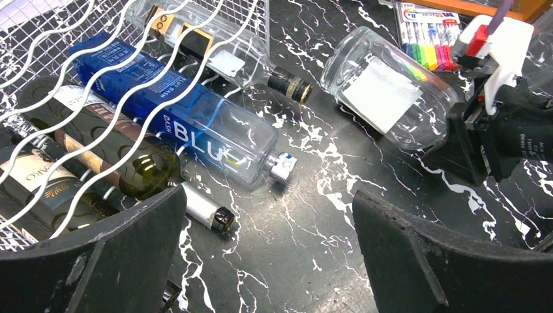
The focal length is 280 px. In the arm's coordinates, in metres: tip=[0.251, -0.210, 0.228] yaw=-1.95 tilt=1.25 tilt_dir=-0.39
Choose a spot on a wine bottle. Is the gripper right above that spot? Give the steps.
Wine bottle: at (229, 136)
Going straight down, the gripper lands at: (264, 237)
Gap right in the image ~ -0.041 m
Gap up in the image ~ 0.101 m
Image right, in the arm's axes = (cos(yaw), sin(yaw)) = (cos(-1.95), sin(-1.95)) = (-0.370, -0.929)
Image up, in the arm's axes = (-sin(yaw), cos(yaw)) = (0.929, -0.370)
Move = gap right * image right + gap up * image up = -0.041 * (-0.370, -0.929) + 0.101 * (0.929, -0.370) = (0.109, 0.001) m
New position = tip + move = (0.251, -0.210) + (0.109, 0.001) = (0.360, -0.209) m
Distance to move = sqrt(0.109**2 + 0.001**2) = 0.109 m
Lined up (within 0.02 m)? 0.109 >= 0.02, so no
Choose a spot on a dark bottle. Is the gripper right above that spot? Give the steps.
Dark bottle: at (149, 173)
Going straight down, the gripper lands at: (264, 237)
Gap right in the image ~ -0.127 m
Gap up in the image ~ 0.060 m
Image right, in the arm's axes = (cos(yaw), sin(yaw)) = (cos(-1.95), sin(-1.95)) = (-0.370, -0.929)
Image up, in the arm's axes = (-sin(yaw), cos(yaw)) = (0.929, -0.370)
Move = gap right * image right + gap up * image up = -0.127 * (-0.370, -0.929) + 0.060 * (0.929, -0.370) = (0.103, 0.096) m
New position = tip + move = (0.251, -0.210) + (0.103, 0.096) = (0.354, -0.114) m
Distance to move = sqrt(0.103**2 + 0.096**2) = 0.141 m
Lined up (within 0.02 m)? 0.141 >= 0.02, so no
